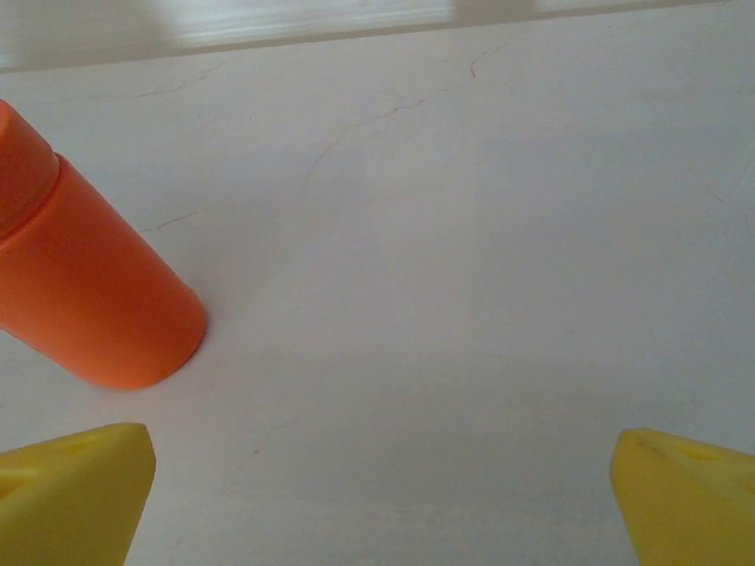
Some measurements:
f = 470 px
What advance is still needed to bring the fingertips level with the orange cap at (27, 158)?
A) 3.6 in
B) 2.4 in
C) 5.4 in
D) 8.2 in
B

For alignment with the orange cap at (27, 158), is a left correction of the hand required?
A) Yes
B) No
A

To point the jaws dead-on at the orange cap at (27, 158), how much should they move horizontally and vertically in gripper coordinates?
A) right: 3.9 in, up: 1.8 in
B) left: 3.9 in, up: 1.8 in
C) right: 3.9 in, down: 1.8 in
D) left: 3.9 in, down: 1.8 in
B

